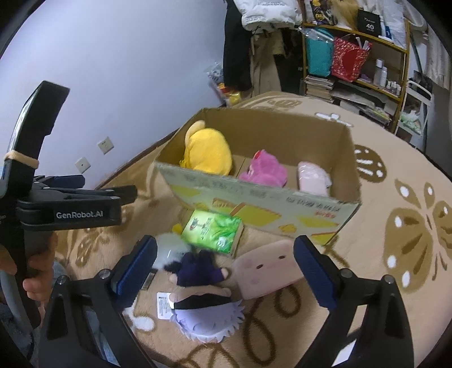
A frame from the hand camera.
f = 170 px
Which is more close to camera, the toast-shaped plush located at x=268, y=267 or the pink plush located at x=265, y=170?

the toast-shaped plush

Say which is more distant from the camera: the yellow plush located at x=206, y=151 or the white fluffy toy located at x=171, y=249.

the yellow plush

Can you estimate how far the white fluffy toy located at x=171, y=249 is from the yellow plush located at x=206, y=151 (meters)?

0.150 meters

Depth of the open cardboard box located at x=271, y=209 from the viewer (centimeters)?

18.7 centimeters

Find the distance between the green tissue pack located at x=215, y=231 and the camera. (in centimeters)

22.3 centimeters

